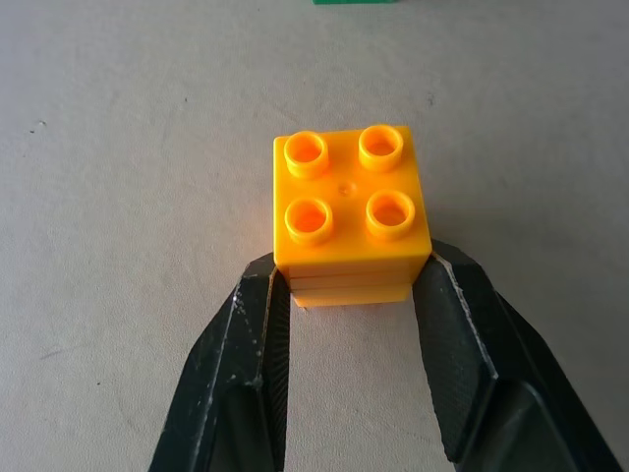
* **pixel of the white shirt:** No white shirt in this image
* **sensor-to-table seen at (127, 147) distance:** 13.6 cm
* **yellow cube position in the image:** (350, 217)
